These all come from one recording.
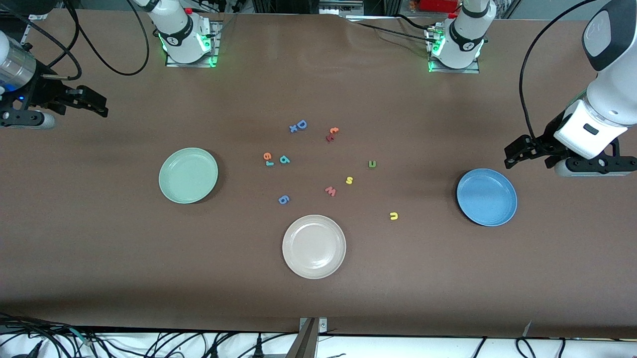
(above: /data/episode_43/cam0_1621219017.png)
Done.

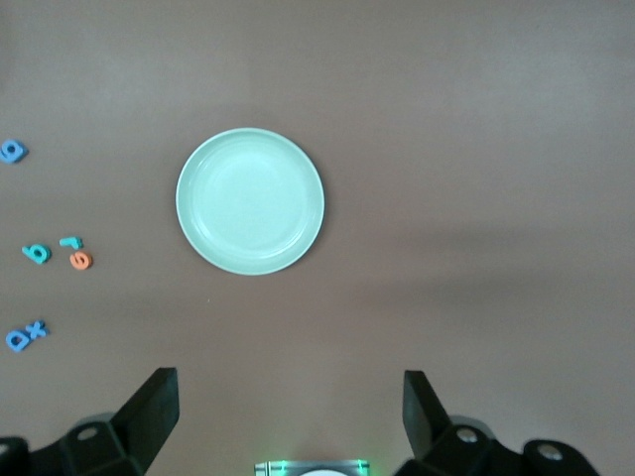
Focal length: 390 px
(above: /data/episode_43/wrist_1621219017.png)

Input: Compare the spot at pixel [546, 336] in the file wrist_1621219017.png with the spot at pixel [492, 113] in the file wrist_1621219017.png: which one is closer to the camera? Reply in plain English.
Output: Between the spot at pixel [546, 336] in the file wrist_1621219017.png and the spot at pixel [492, 113] in the file wrist_1621219017.png, the one more in the foreground is the spot at pixel [492, 113] in the file wrist_1621219017.png.
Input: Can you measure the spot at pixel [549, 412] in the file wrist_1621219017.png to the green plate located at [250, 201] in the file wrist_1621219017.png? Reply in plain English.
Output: The Euclidean distance from the spot at pixel [549, 412] in the file wrist_1621219017.png to the green plate located at [250, 201] in the file wrist_1621219017.png measures 59.2 cm.
